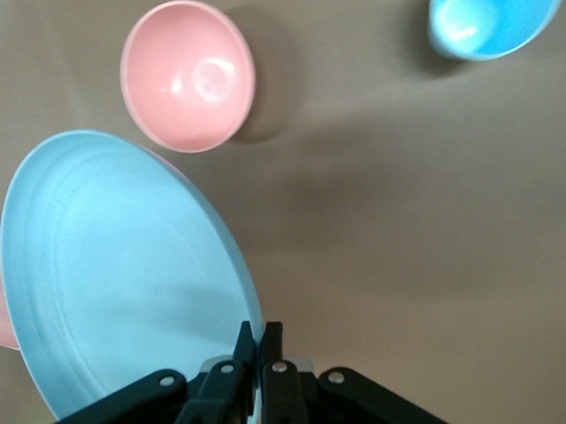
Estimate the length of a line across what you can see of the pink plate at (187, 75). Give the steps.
Physical size ≈ 13.6 cm
Edges: (120, 76), (254, 76)
Apparent size = 254 - 120 = 134 px
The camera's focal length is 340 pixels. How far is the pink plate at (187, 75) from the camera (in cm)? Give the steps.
Distance from the camera = focal length · physical size / apparent size = 340 · 13.6 / 134 = 34.5 cm
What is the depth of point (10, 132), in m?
0.46
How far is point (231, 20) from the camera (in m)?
0.35
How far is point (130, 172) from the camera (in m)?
0.16
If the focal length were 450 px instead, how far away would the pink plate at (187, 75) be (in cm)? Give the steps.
Distance from the camera = focal length · physical size / apparent size = 450 · 13.6 / 134 = 45.7 cm
